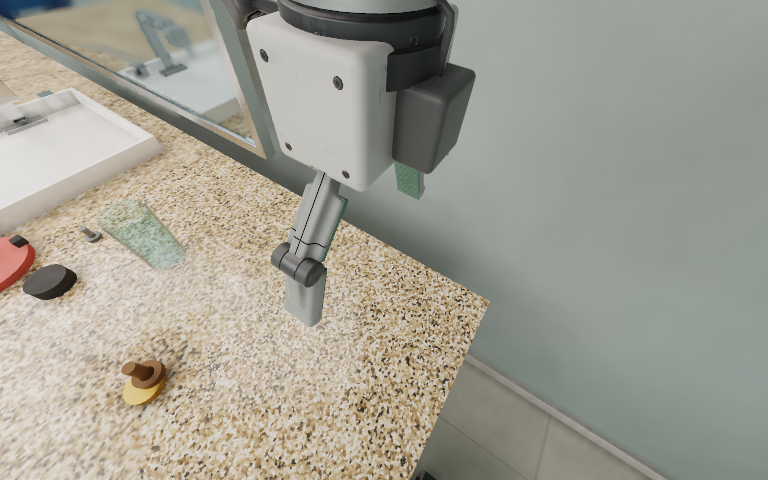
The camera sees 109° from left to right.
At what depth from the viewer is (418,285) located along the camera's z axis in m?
0.581

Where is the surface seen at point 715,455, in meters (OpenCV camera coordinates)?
(1.004, 0.653, 0.836)

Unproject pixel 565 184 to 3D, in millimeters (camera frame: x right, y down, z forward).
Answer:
(358, -109, 544)

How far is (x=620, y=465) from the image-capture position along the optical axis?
114.8 cm

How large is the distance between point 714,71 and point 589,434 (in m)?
1.397

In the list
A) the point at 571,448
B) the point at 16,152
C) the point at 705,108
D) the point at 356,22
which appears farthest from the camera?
the point at 571,448

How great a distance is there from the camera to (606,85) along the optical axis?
0.413 m

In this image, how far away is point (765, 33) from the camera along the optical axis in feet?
1.018

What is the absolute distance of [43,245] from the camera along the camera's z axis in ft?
1.975

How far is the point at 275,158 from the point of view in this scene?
3.629 ft

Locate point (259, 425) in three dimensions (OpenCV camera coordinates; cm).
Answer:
(-19.2, 28.7, 42.6)

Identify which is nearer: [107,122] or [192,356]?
[192,356]

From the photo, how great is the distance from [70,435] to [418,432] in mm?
520

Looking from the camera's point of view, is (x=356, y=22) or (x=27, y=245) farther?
(x=27, y=245)

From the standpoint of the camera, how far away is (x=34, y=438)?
406 millimetres

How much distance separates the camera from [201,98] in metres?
0.629

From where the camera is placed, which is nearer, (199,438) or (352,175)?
(352,175)

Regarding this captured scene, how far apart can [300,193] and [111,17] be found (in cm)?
69.2

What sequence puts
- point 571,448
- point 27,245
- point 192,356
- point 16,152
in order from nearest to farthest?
point 192,356 → point 27,245 → point 16,152 → point 571,448

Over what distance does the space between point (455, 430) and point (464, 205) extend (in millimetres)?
1037

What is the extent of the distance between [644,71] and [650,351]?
0.691 m

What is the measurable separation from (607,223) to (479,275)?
15.42 inches

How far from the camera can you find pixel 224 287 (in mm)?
560
